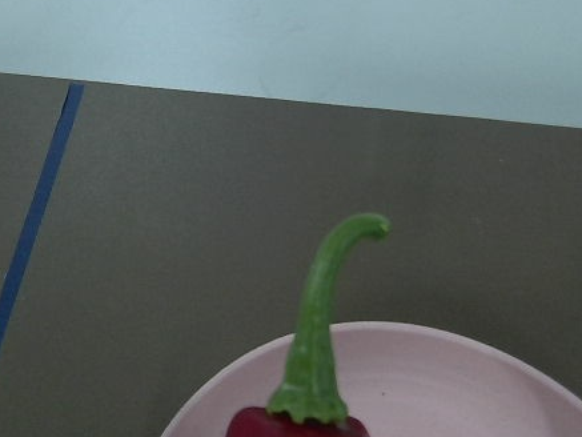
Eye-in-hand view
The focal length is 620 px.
Along the viewing direction, how far away is point (11, 295)?
A. 57 centimeters
B. 32 centimeters
B
What is the distance between the camera and point (300, 29)?
A. 73 centimeters
B. 43 centimeters
B
What is the true 3D distance from point (552, 404) to point (370, 288)?
A. 5 centimeters
B. 8 centimeters
C. 3 centimeters
D. 2 centimeters
B
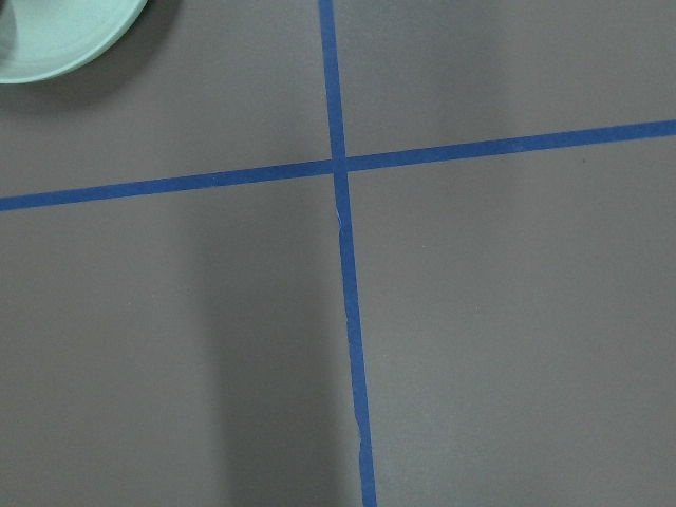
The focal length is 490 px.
Along the viewing direction, how far away is point (287, 113)?
A. 35 centimeters
B. 16 centimeters
C. 74 centimeters
D. 158 centimeters
A
What is the distance between the camera and point (522, 254)?
A. 16 centimeters
B. 34 centimeters
B
What is the true 3D distance from point (621, 59) to point (522, 254)?
A. 3 centimeters
B. 7 centimeters
C. 14 centimeters
C
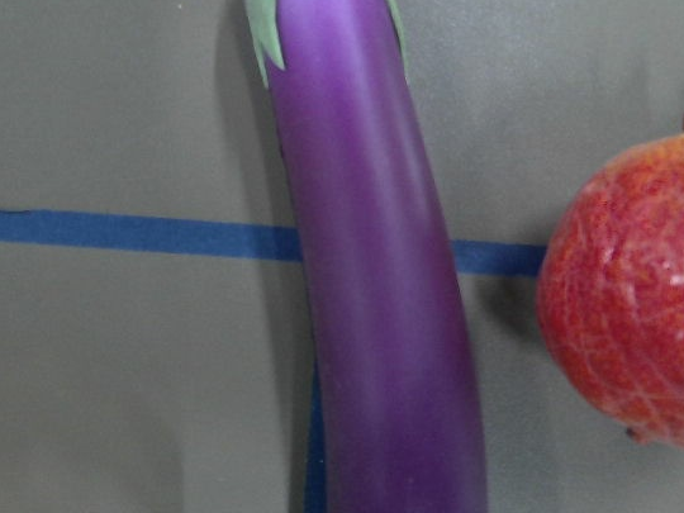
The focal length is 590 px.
Along the viewing direction, how far away is point (412, 253)?
A. 21 centimeters
B. 14 centimeters
B
What is the distance between the camera and point (364, 189)?
A. 14 centimeters
B. 9 centimeters
A
What is the true 3D distance from point (535, 346) to point (412, 253)?
A. 6 centimeters
B. 3 centimeters
A
